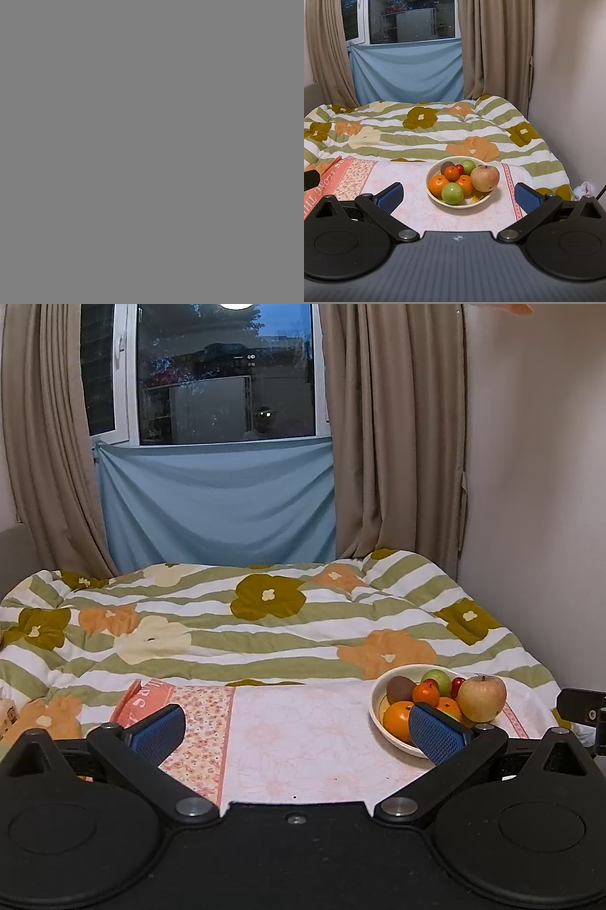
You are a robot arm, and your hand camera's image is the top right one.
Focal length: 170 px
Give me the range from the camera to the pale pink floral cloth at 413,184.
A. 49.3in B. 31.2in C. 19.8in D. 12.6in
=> C. 19.8in
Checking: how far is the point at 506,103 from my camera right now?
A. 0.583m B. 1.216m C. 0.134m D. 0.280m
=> B. 1.216m
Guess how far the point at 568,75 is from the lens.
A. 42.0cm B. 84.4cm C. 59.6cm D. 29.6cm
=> B. 84.4cm
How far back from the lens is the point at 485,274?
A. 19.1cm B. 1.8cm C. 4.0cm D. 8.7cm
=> C. 4.0cm
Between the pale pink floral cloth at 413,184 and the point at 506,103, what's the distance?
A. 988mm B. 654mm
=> A. 988mm
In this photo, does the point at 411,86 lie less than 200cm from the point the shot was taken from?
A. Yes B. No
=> A. Yes
